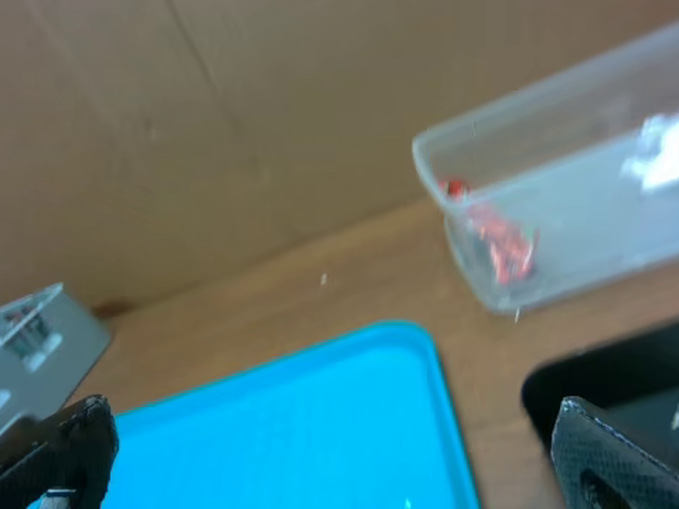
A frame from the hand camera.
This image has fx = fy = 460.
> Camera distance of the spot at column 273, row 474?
Roughly 0.322 m from the viewpoint.
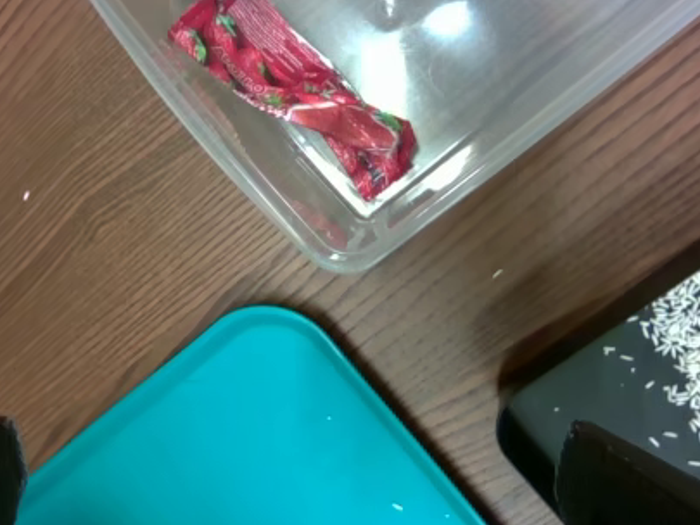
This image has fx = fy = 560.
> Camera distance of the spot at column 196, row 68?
Roughly 0.254 m from the viewpoint.
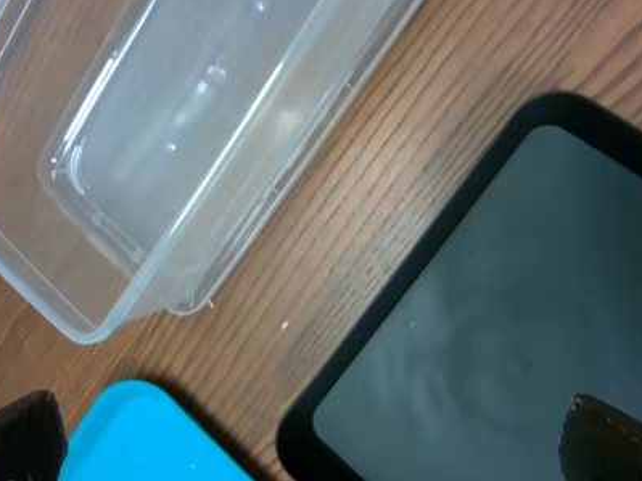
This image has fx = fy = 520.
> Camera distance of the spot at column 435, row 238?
Roughly 0.321 m from the viewpoint.
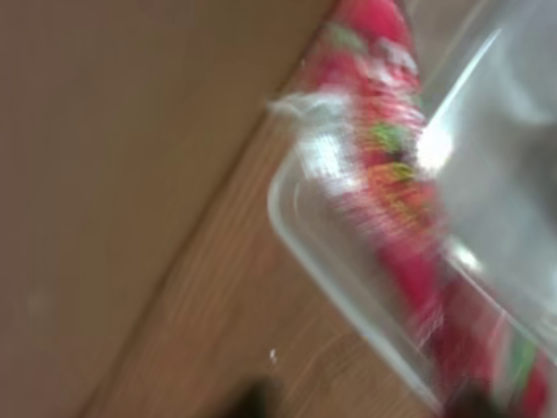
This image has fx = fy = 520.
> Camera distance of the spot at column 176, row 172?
Roughly 0.383 m from the viewpoint.
